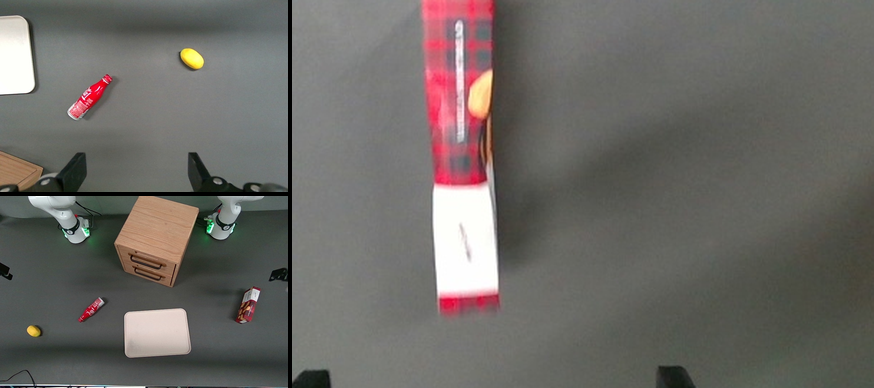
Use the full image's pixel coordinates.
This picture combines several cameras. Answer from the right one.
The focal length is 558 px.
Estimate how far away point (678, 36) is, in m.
0.429
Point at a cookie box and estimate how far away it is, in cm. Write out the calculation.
Position in the image: (463, 162)
Edges: (431, 148), (490, 147)
Span in pixels = sqrt((490 - 431)**2 + (148 - 147)**2) = 59 px
Physical span ~ 3.6 cm
Depth = focal length * physical span / span in pixels = 558 * 3.6 / 59 = 34.0 cm
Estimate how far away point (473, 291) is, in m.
0.359
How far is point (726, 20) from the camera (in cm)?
43.0
